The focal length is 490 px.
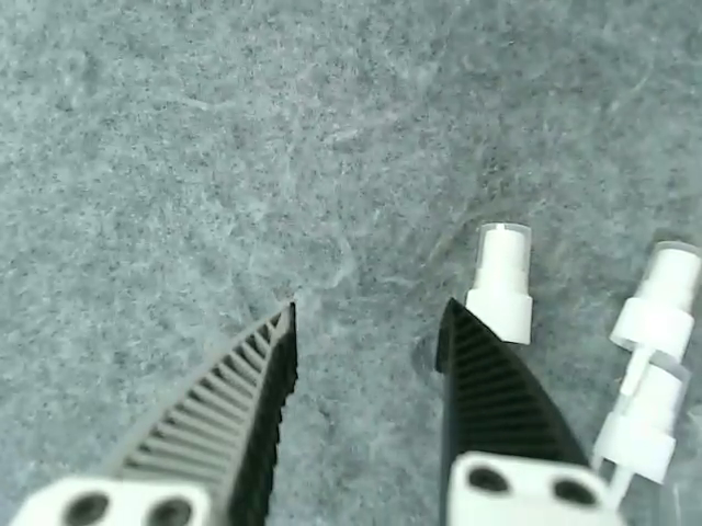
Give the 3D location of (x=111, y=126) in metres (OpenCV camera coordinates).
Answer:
(-0.090, -0.053, 0.188)

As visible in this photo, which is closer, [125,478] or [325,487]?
[125,478]

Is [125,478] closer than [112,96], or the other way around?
[125,478]

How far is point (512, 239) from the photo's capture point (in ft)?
0.566

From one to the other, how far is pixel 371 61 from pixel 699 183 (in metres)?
0.135

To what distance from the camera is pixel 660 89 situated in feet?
0.642

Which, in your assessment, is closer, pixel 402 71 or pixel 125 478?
pixel 125 478

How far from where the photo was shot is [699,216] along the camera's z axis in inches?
7.45

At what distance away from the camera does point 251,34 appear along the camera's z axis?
7.62 inches

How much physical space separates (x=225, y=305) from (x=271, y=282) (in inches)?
0.74

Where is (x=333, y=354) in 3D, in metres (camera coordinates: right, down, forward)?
(-0.006, 0.032, 0.180)

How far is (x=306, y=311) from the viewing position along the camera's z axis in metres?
0.181

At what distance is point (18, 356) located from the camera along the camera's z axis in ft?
0.589

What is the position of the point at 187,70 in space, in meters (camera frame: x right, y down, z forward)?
(-0.063, -0.075, 0.191)

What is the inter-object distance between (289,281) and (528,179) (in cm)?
9.9

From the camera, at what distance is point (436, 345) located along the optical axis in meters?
0.181

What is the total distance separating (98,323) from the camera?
0.181m

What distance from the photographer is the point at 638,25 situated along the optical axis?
0.199 m

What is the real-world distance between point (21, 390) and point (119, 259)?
5.8 centimetres

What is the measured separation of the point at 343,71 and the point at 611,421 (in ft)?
0.526

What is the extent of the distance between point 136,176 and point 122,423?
0.295 feet
